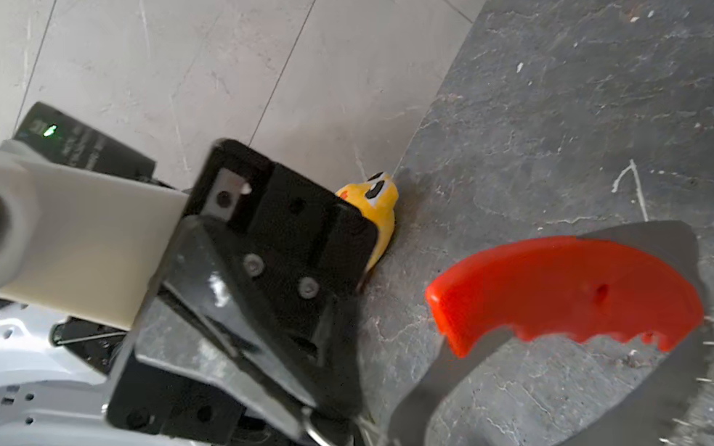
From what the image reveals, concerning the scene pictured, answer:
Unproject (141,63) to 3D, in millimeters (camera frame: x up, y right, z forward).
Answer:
(183, -265, 648)

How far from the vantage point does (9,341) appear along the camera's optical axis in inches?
12.31

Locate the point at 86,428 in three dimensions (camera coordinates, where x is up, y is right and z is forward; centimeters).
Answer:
(-16.3, -22.5, 41.7)

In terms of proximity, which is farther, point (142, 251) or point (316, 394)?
point (142, 251)

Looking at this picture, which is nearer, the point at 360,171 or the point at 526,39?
the point at 526,39

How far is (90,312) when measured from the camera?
17.0 centimetres

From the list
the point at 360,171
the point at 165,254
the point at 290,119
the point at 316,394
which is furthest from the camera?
the point at 360,171

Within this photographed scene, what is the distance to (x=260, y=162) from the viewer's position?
0.602 feet

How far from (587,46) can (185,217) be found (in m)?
0.403

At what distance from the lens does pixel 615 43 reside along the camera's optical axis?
40.8cm

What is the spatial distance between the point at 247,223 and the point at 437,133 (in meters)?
0.468

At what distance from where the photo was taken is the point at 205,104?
2.232 ft

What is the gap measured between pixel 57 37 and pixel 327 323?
0.610 meters

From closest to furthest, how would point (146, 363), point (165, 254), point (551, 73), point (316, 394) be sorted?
point (316, 394)
point (146, 363)
point (165, 254)
point (551, 73)

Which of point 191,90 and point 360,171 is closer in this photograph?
point 191,90

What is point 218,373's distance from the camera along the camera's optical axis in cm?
13.2

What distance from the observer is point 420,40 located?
716mm

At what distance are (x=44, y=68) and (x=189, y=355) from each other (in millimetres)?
618

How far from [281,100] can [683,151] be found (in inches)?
20.19

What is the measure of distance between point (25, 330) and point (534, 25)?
1.684 feet

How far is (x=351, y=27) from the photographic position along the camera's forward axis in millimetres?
688

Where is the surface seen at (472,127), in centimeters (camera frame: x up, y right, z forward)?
(9.9, 13.2, 55.4)

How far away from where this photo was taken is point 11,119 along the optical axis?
0.637 meters
